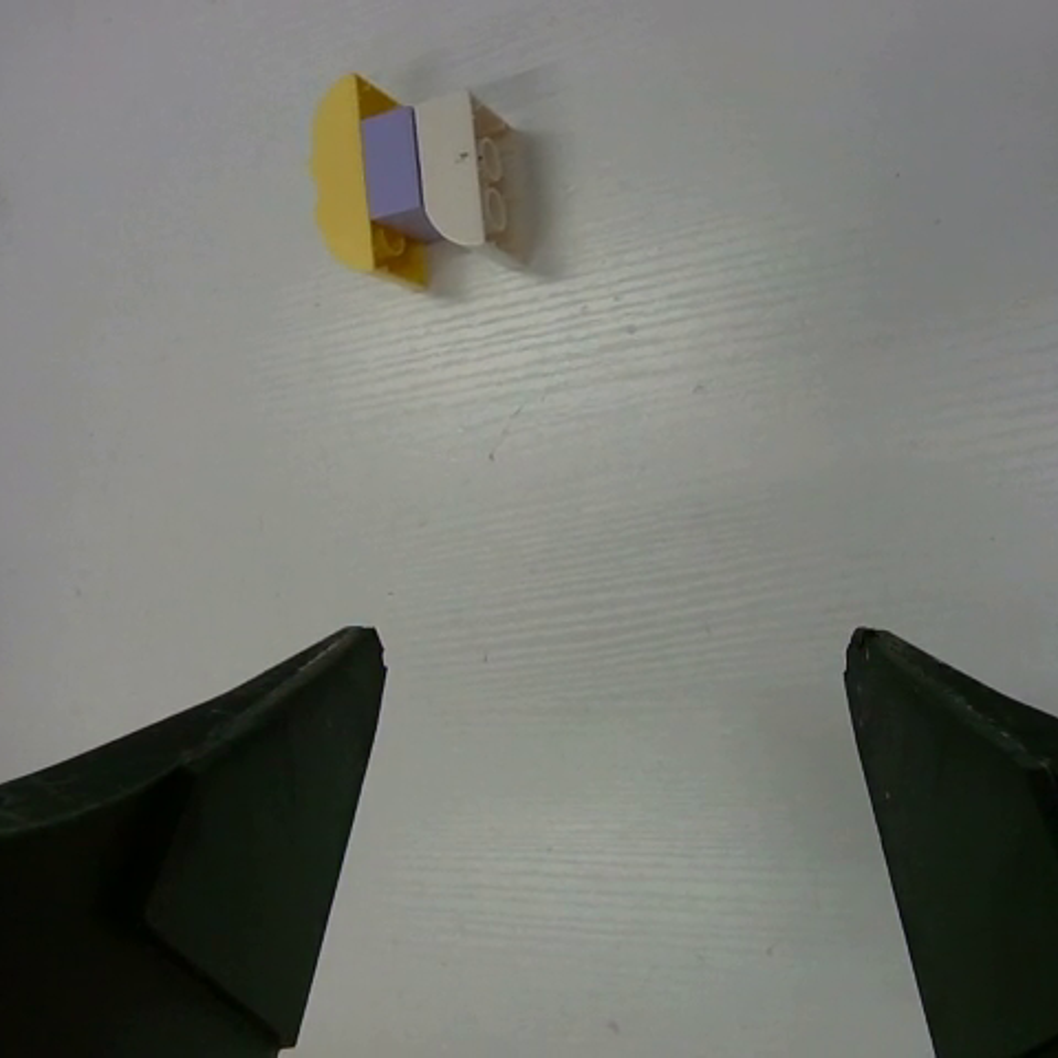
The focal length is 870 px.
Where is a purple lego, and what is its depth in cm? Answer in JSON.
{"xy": [389, 133], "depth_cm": 26.5}
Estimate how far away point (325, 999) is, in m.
0.328
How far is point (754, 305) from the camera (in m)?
0.259
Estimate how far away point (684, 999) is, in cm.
27.7
